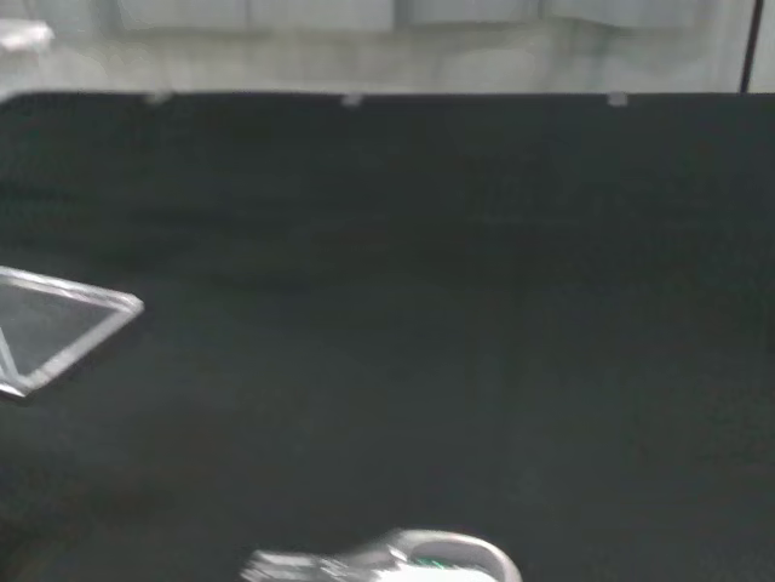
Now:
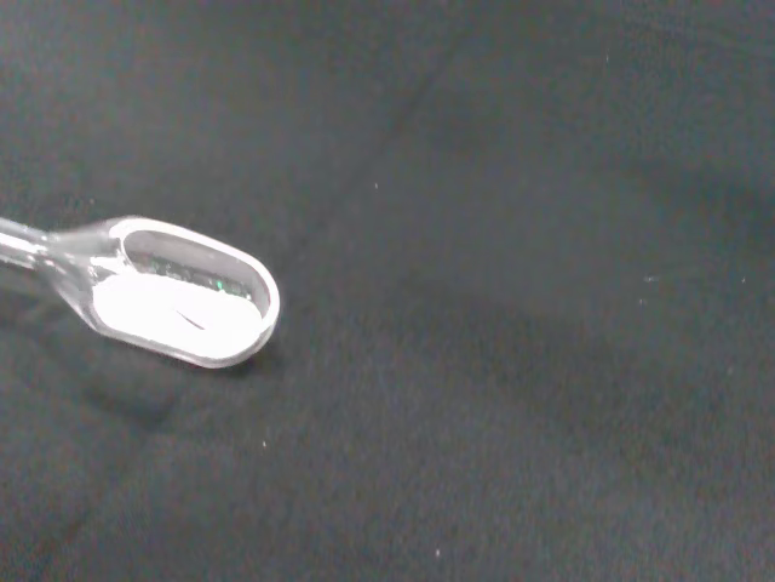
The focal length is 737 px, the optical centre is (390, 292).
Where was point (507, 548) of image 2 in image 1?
out of view
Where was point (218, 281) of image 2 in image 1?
[467, 563]
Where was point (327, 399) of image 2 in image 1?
out of view
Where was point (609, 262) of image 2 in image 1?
[721, 457]
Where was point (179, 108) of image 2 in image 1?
[345, 404]
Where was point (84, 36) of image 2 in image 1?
[246, 358]
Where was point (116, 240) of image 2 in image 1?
[391, 555]
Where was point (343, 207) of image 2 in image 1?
[504, 461]
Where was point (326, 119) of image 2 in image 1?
[455, 383]
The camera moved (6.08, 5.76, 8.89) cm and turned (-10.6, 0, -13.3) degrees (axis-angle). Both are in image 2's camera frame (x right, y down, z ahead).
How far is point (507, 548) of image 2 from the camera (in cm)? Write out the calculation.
In image 1: out of view, so can't triangulate
Depth ≈ 18.7 cm
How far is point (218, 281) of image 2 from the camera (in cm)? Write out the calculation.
In image 1: (467, 563)
Lens distortion: small
Without the rotation = (467, 563) rotated by (10.6, 0, 13.3) degrees = (417, 427)
Parallax in x = 417 - 218 = 199 px
Pixels from centre = 417 - 390 = 27 px
Depth = (focal length · move right - pixels from centre · move ahead) / parallax = (737 · 6.08 - 27 · 8.89) / 199 = (4480.96 - 240.03) / 199 = 4240.93 / 199 = 21.3 cm
